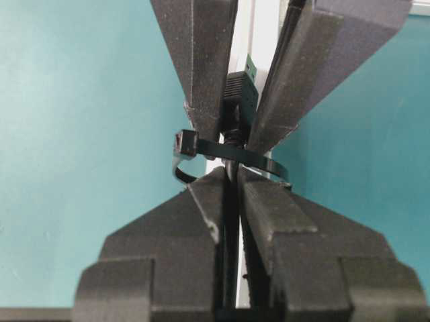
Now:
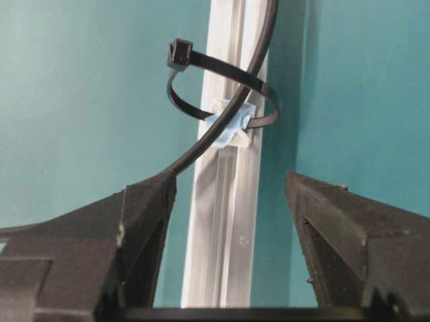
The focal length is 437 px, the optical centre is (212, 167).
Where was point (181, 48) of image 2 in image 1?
[187, 140]
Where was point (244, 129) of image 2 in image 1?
hidden
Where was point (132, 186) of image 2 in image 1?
on the gripper
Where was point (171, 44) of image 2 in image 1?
[177, 135]
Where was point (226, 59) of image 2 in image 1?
hidden
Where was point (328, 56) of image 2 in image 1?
[331, 112]
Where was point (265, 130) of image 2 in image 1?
hidden
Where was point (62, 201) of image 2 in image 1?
[63, 264]
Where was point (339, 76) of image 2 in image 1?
[343, 131]
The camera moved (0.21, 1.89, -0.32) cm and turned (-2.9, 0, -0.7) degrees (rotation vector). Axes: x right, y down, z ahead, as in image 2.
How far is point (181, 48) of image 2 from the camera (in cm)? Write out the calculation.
Same point in image 1: (187, 140)
Lens distortion: small
Corrected for the turn = (187, 140) rotated by (2.9, 0, 0.7) degrees = (187, 117)
Shift in y = 117 - 48 = 69 px
Pixels from centre = 117 - 167 = -50 px
Depth = (focal length * move down - pixels from centre * move ahead) / shift = (437 * 1.89 - (-50) * (-0.32)) / 69 = (825.93 - 16) / 69 = 809.93 / 69 = 11.7 cm
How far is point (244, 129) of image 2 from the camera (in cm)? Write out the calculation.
Same point in image 1: hidden, so can't triangulate
Depth ≈ 19.2 cm
